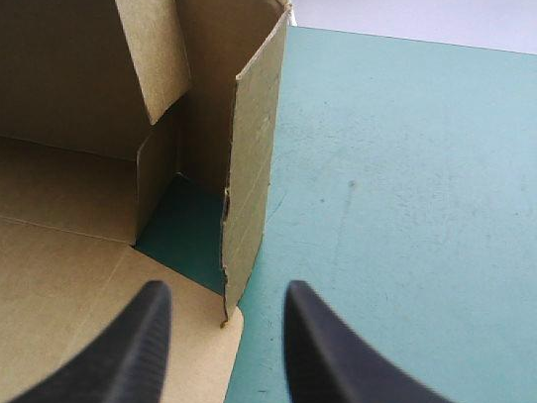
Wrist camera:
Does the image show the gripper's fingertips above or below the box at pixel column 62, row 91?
below
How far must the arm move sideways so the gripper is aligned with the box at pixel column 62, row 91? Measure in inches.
left: 5
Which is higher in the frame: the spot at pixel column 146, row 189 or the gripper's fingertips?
the spot at pixel column 146, row 189
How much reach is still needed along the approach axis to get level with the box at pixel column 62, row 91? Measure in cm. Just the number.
27
